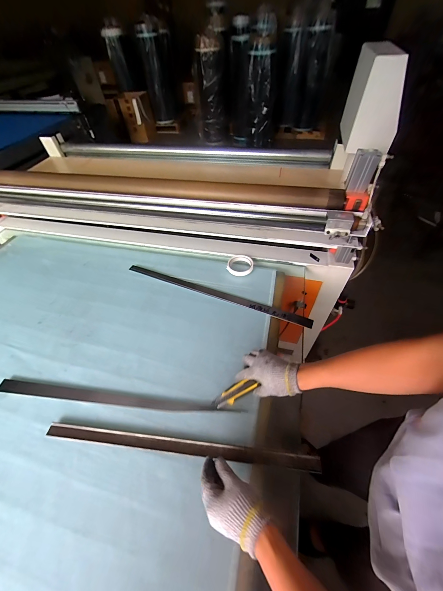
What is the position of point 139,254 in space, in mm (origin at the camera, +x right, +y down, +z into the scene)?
(-326, -165, 931)

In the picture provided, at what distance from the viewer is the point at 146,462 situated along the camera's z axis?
47.9 cm

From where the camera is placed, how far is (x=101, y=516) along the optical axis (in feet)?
1.424

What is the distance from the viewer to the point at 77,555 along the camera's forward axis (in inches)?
15.79

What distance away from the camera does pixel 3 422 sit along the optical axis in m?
0.545

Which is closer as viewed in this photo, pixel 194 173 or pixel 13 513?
pixel 13 513

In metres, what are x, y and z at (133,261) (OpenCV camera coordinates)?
(-0.347, -0.133, 0.916)

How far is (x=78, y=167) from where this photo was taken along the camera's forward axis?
144.3 centimetres

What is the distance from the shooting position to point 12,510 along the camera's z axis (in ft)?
1.461

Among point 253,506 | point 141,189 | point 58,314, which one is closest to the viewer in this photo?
point 253,506

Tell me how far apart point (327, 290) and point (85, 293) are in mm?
880

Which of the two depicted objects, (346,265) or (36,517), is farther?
(346,265)

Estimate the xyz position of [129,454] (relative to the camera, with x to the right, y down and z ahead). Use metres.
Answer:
(-0.192, 0.333, 0.488)

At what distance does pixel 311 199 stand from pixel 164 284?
1.834 feet

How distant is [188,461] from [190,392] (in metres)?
0.140

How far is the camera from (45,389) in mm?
584

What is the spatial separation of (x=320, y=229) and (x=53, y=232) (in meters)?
1.128

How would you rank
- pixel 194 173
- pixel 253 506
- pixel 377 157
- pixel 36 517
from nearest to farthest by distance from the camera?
pixel 253 506 < pixel 36 517 < pixel 377 157 < pixel 194 173

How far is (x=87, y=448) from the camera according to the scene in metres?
0.505

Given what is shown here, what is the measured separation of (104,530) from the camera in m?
0.422

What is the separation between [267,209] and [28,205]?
96.5 cm

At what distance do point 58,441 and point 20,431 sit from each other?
0.328 feet

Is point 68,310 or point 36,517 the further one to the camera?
point 68,310
